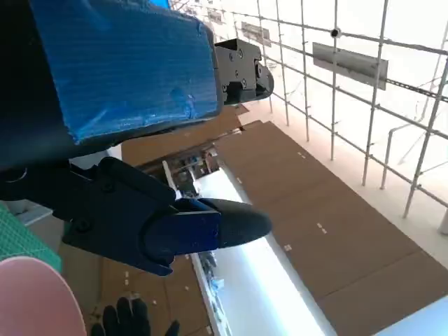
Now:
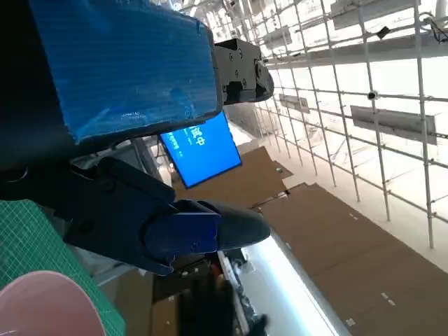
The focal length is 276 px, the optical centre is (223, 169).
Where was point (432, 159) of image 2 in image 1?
[378, 104]
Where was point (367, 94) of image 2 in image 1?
[330, 31]
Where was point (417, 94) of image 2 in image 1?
[377, 36]
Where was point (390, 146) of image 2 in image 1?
[343, 88]
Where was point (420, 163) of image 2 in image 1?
[368, 107]
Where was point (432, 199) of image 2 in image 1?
[371, 142]
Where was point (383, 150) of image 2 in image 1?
[337, 91]
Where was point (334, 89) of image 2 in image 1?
[299, 22]
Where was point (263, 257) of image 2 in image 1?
[214, 190]
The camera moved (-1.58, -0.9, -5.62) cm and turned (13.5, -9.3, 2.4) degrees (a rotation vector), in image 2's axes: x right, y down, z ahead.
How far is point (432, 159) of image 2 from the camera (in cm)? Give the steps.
Match in image 1: (378, 104)
Lens distortion: small
Corrected for the turn = (378, 104) rotated by (-13.5, 9.3, -2.4) degrees = (435, 159)
Parallax in x = 435 - 432 = 3 px, too small to triangulate
Depth ≈ 264.3 cm
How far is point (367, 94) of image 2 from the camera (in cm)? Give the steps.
Match in image 1: (330, 31)
Lens distortion: small
Corrected for the turn = (330, 31) rotated by (-13.5, 9.3, -2.4) degrees = (368, 93)
Parallax in x = 368 - 367 = 1 px, too small to triangulate
Depth ≈ 309.8 cm
